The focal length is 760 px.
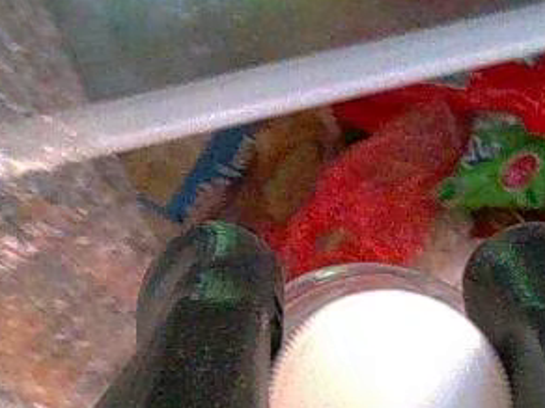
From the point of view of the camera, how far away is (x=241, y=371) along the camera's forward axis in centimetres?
7.0

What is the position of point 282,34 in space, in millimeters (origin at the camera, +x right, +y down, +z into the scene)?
(6, -90, 409)

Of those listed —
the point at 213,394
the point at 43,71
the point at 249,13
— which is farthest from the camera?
the point at 249,13

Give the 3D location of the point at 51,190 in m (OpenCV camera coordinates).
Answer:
(-0.080, -0.004, 0.283)

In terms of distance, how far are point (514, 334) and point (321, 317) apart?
0.021m

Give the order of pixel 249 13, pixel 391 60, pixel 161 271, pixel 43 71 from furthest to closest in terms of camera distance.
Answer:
pixel 249 13
pixel 391 60
pixel 43 71
pixel 161 271

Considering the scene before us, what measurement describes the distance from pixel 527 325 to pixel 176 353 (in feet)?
0.117

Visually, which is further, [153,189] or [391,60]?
[153,189]

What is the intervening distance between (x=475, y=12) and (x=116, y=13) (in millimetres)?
202

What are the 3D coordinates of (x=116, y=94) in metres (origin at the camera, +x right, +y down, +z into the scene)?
(-0.075, -0.053, 0.375)

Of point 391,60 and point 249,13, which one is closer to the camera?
point 391,60

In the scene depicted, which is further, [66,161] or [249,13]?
[249,13]

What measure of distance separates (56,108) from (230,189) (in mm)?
240

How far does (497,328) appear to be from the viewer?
0.084 meters

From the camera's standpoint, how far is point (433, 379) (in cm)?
7.8

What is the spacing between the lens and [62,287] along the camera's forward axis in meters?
0.294

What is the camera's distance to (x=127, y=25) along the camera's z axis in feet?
1.418

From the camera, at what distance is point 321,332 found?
8.1 cm

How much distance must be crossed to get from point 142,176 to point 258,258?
411mm

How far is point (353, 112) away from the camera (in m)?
0.502

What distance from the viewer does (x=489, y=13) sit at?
0.411 metres

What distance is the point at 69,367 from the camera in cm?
30.4

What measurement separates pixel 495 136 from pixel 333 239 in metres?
0.122
